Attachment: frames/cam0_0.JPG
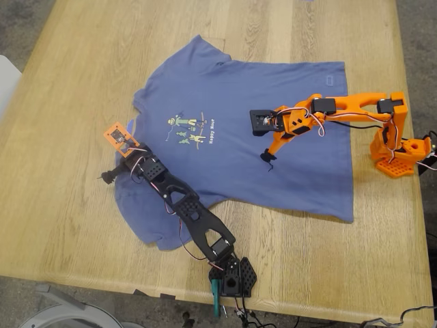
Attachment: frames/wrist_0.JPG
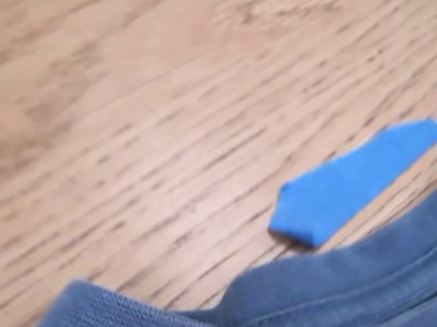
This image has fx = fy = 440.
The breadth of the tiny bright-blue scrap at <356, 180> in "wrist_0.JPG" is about 1.7 centimetres.
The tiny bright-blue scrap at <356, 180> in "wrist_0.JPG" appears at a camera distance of 13.3 centimetres.
